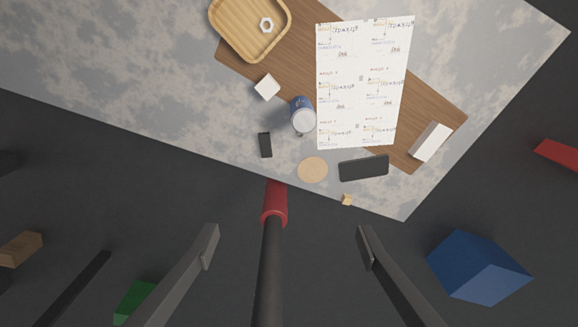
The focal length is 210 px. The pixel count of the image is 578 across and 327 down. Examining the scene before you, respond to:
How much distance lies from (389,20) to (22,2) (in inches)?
29.76

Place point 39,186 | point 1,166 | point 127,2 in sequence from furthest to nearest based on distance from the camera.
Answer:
point 39,186 > point 1,166 > point 127,2

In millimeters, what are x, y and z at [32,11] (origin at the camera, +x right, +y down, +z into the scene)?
(-530, -313, 441)

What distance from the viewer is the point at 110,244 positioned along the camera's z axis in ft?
6.085

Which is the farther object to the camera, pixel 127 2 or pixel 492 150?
pixel 492 150

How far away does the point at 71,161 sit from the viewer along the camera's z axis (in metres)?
1.470

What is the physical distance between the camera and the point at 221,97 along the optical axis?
529mm

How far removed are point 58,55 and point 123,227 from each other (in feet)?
5.662

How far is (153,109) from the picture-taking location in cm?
54.0

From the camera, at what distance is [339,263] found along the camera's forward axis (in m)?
2.018

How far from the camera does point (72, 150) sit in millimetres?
1431

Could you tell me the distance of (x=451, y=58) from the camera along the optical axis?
493 mm

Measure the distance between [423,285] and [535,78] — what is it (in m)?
1.995

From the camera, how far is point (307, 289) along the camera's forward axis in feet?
7.254

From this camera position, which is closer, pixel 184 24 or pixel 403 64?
pixel 184 24

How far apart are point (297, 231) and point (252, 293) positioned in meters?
1.002

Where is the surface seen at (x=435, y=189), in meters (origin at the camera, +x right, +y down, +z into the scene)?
(1.116, 0.194, 1.622)
